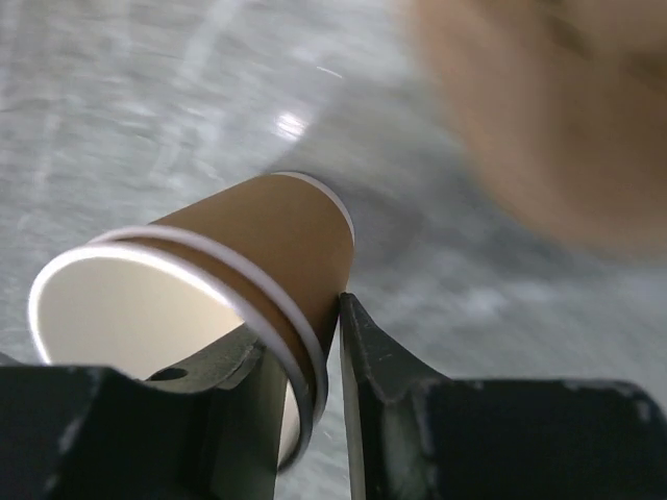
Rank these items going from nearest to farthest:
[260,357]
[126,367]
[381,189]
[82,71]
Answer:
[260,357]
[126,367]
[381,189]
[82,71]

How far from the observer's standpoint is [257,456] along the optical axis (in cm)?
9.3

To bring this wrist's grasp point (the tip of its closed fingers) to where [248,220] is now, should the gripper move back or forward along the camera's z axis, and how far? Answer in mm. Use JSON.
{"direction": "back", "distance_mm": 27}

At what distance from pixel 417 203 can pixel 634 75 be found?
0.085m

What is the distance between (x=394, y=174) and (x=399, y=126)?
20 millimetres

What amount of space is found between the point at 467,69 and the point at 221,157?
117mm

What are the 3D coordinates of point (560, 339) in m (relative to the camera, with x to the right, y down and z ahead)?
(0.104, 0.039, 0.184)

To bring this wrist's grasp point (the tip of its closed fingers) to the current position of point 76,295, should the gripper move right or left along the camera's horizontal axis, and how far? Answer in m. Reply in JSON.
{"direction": "left", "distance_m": 0.069}

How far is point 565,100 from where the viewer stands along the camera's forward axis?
4.12 inches

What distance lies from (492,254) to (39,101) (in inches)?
9.74

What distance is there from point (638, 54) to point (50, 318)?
18.1 cm

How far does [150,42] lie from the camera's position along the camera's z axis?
0.182 meters

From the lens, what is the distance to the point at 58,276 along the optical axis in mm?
110

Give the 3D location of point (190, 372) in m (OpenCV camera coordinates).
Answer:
(-0.027, 0.023, 0.077)

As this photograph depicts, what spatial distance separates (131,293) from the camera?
0.431ft

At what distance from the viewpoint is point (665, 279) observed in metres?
0.158

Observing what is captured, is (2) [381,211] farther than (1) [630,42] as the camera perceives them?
Yes

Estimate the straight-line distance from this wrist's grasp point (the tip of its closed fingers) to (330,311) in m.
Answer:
0.018

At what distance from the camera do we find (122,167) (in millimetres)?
221

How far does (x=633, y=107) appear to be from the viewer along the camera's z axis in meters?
0.108

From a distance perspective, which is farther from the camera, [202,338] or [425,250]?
[425,250]

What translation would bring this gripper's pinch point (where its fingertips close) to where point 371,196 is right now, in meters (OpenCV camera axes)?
(0.023, -0.043, 0.033)

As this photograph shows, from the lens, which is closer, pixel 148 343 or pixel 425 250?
pixel 148 343

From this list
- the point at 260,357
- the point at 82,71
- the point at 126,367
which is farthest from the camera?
the point at 82,71

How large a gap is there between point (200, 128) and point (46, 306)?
0.110 metres

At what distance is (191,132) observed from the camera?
19.7 cm

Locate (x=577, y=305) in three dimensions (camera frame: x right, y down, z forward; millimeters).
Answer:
(106, 23, 174)
